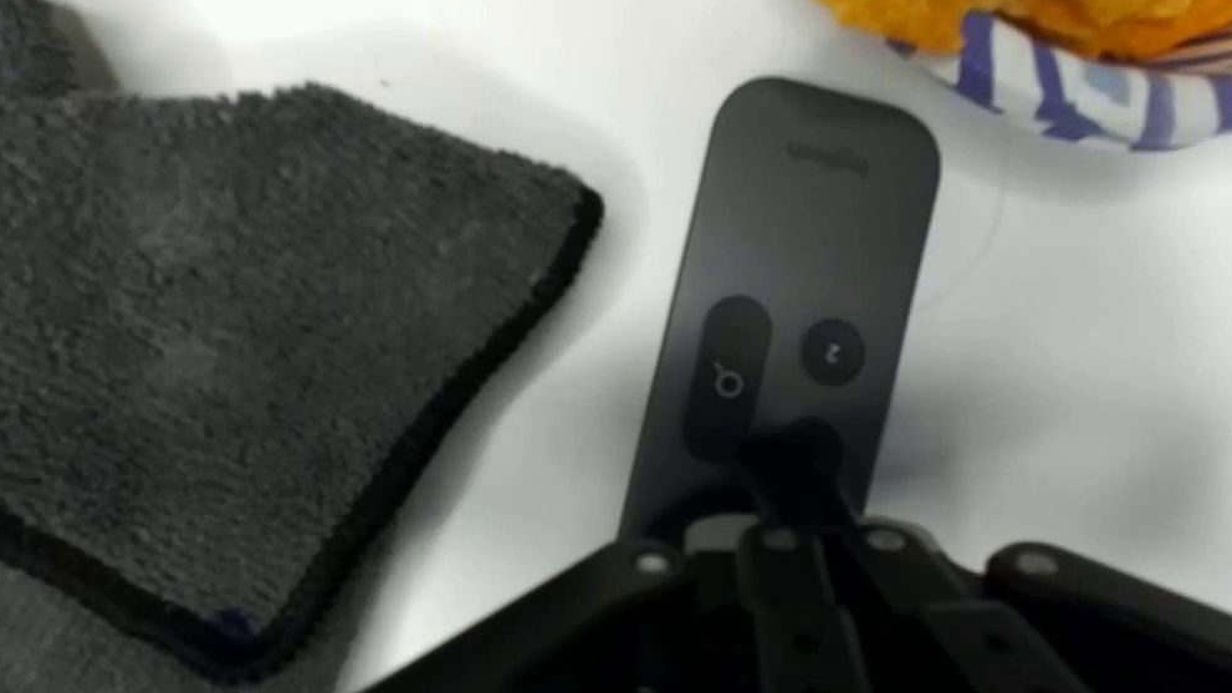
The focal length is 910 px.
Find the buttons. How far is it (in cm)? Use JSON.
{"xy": [833, 355], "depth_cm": 18.2}
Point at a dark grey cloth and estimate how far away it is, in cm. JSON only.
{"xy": [180, 284], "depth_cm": 13.6}
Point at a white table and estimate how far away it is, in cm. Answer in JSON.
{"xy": [1174, 346], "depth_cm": 18.9}
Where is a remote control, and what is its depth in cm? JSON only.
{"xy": [807, 228], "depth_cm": 18.1}
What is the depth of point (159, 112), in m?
0.13
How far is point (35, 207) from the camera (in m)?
0.13
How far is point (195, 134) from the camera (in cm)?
12.8
